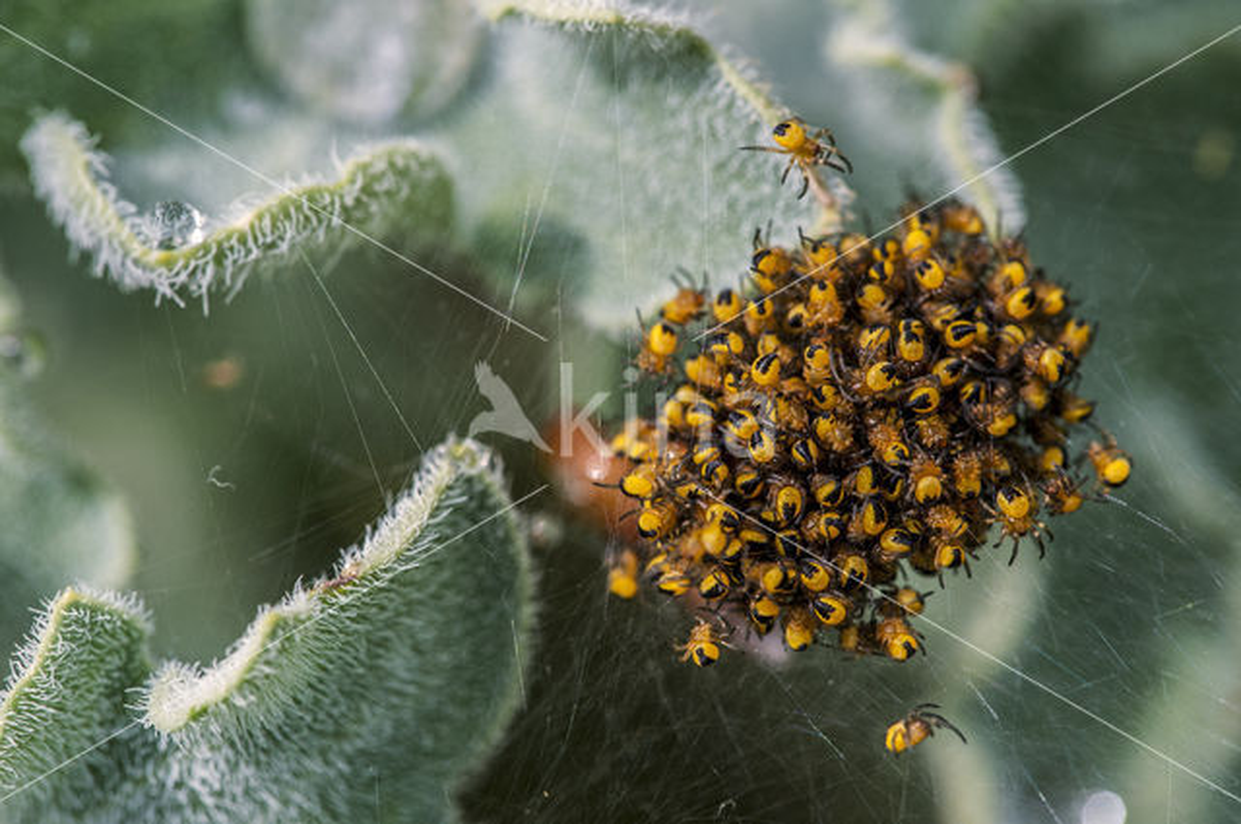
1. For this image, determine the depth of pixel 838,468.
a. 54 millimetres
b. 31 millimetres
a.
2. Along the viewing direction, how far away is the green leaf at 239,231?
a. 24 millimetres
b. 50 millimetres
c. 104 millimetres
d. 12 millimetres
b.
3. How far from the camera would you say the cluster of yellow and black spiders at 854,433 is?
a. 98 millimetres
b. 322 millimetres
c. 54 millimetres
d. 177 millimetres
c.
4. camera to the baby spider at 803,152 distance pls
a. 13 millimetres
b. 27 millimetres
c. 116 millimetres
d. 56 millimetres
d.
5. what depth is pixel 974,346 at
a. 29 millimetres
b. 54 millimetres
b.
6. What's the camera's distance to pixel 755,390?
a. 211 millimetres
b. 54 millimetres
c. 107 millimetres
b.
